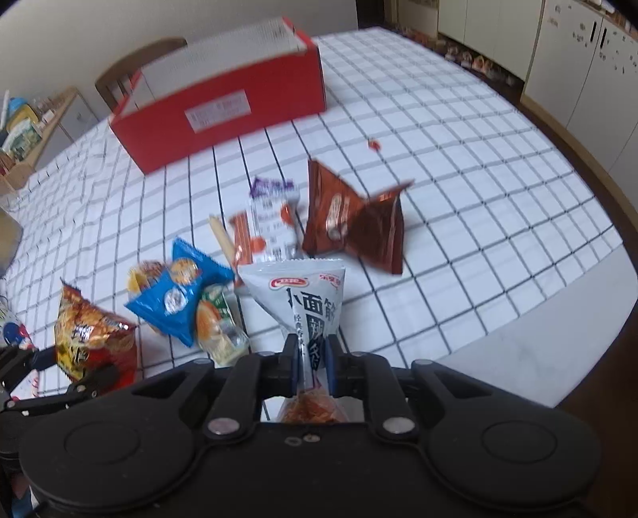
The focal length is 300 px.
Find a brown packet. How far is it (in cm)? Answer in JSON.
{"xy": [353, 223], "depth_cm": 22.0}
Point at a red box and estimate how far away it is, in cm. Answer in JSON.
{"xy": [240, 81], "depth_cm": 28.7}
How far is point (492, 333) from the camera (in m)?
0.210
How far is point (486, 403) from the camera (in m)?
0.059
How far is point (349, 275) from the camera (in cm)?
25.3
